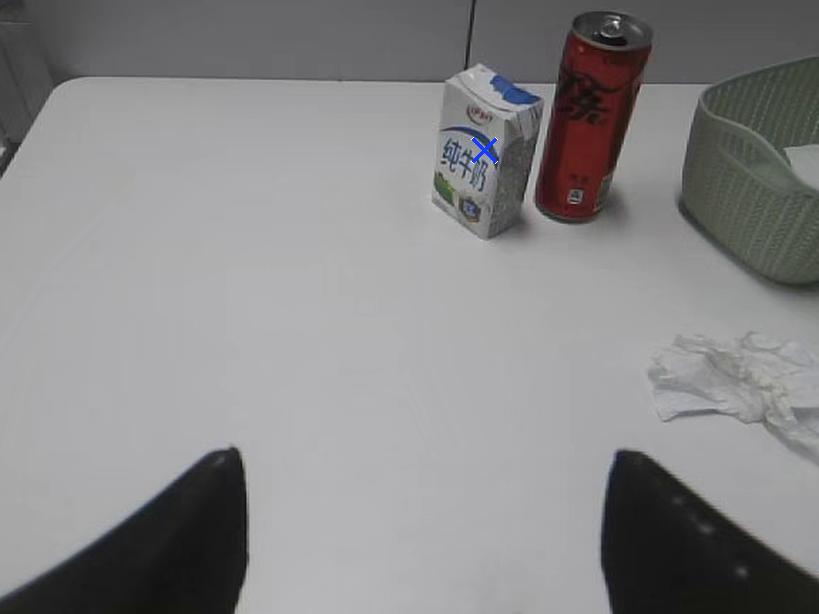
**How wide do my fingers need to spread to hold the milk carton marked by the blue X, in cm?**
6.8 cm

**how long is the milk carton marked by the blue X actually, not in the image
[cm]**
11.1 cm

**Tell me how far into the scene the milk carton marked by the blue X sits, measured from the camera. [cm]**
46.4 cm

